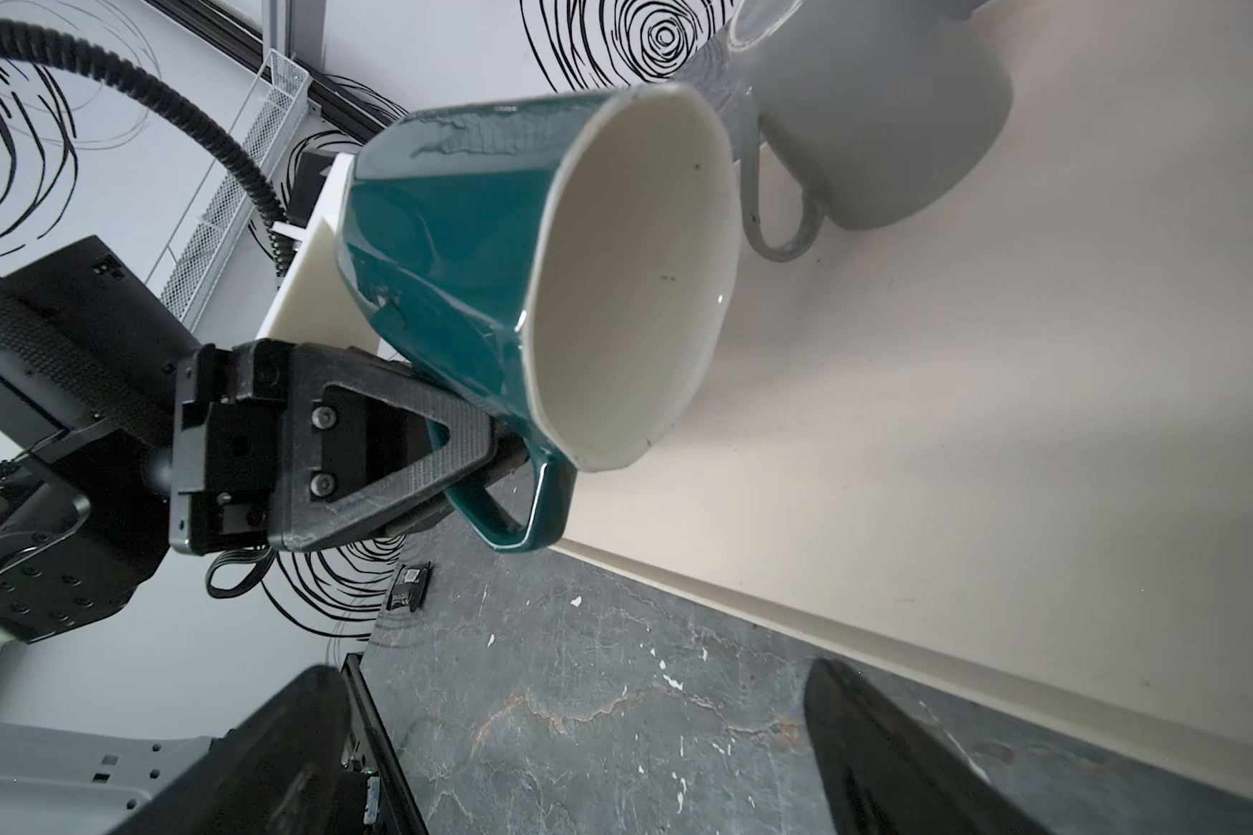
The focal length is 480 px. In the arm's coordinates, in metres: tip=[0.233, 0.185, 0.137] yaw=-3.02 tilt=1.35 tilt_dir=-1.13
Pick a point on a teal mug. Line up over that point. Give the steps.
Teal mug: pixel (540, 243)
Going straight down, the gripper lands at: (910, 756)
Offset right in the picture ≈ 0.045 m (measured parallel to the ground, though from here the point appears left of the landing spot)
Offset up in the picture ≈ 0.051 m
Picture right, in the arm's axes = (cos(yaw), sin(yaw)) = (cos(-3.02), sin(-3.02)) = (-0.993, -0.121)
Picture up, in the arm's axes = (-sin(yaw), cos(yaw)) = (0.121, -0.993)
Move = offset right × picture right + offset up × picture up = 0.045 × (-0.993, -0.121) + 0.051 × (0.121, -0.993) = (-0.039, -0.056) m
Goal = tip + move = (0.233, 0.185) + (-0.039, -0.056) = (0.194, 0.129) m
Length of the move = √((-0.039)² + (-0.056)²) = 0.068 m
Lined up already (within 0.02 m)? 0.068 ≥ 0.02, so no
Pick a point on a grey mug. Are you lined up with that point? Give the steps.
Grey mug: pixel (878, 97)
Going straight down, the gripper lands at: (910, 756)
Offset right in the picture ≈ 0.101 m (measured parallel to the ground, though from here the point appears left of the landing spot)
Offset up in the picture ≈ 0.186 m
Picture right, in the arm's axes = (cos(yaw), sin(yaw)) = (cos(-3.02), sin(-3.02)) = (-0.993, -0.121)
Picture up, in the arm's axes = (-sin(yaw), cos(yaw)) = (0.121, -0.993)
Move = offset right × picture right + offset up × picture up = 0.101 × (-0.993, -0.121) + 0.186 × (0.121, -0.993) = (-0.078, -0.197) m
Goal = tip + move = (0.233, 0.185) + (-0.078, -0.197) = (0.155, -0.012) m
Length of the move = √((-0.078)² + (-0.197)²) = 0.212 m
Lined up (within 0.02 m)? 0.212 ≥ 0.02, so no
